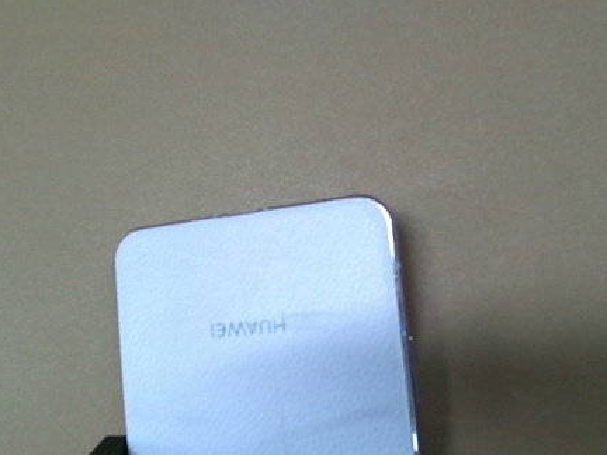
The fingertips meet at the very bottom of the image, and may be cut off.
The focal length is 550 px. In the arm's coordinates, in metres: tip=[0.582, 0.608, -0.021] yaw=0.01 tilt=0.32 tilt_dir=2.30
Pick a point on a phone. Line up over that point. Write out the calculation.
Phone: at (270, 381)
Where the gripper would land: (297, 454)
Error right in the picture ~ 0.004 m
Error up in the picture ~ 0.026 m
Picture right, in the arm's axes = (cos(yaw), sin(yaw)) = (cos(0.01), sin(0.01)) = (1.000, 0.010)
Picture up, in the arm's axes = (-sin(yaw), cos(yaw)) = (-0.010, 1.000)
Move = error right * picture right + error up * picture up = 0.004 * (1.000, 0.010) + 0.026 * (-0.010, 1.000) = (0.004, 0.026) m
Goal = tip + move = (0.582, 0.608) + (0.004, 0.026) = (0.586, 0.634) m
Distance to move = sqrt(0.004**2 + 0.026**2) = 0.026 m
Lined up to begin with (within 0.02 m)? 0.026 >= 0.02, so no
